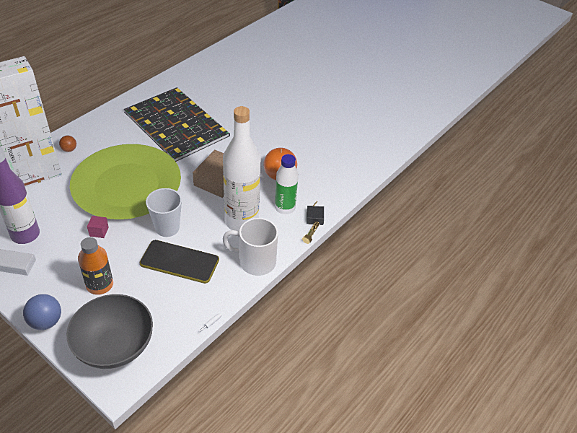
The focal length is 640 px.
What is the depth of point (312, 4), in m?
2.090
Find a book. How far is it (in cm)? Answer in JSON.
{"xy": [176, 123], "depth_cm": 162.3}
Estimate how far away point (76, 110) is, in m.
2.602
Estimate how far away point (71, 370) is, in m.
1.152
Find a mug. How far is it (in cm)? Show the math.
Pixel: (255, 255)
Edge pixels: (243, 224), (269, 271)
Span in the image = sqrt((269 - 243)^2 + (271 - 224)^2) = 54 px
Physical span ≈ 11.1 cm
Distance from the camera = focal length * physical span / span in the image = 640 * 11.1 / 54 = 131.6 cm
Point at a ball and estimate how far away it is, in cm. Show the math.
Pixel: (42, 312)
Edge pixels: (29, 299), (54, 324)
Span in the image = sqrt((54 - 29)^2 + (324 - 299)^2) = 35 px
Physical span ≈ 6.4 cm
Distance from the camera = focal length * physical span / span in the image = 640 * 6.4 / 35 = 117.0 cm
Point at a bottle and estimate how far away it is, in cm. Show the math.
Pixel: (241, 174)
Edge pixels: (223, 168), (260, 168)
Span in the image = 260 - 223 = 37 px
Physical span ≈ 7.4 cm
Distance from the camera = focal length * physical span / span in the image = 640 * 7.4 / 37 = 128.0 cm
